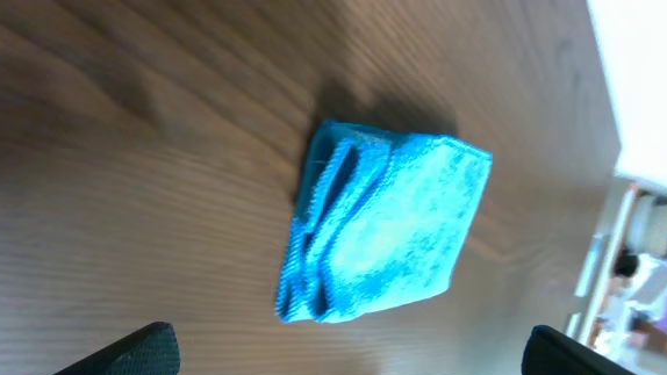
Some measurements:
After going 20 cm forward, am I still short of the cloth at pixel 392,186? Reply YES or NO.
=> NO.
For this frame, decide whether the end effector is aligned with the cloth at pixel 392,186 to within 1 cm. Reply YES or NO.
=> NO.
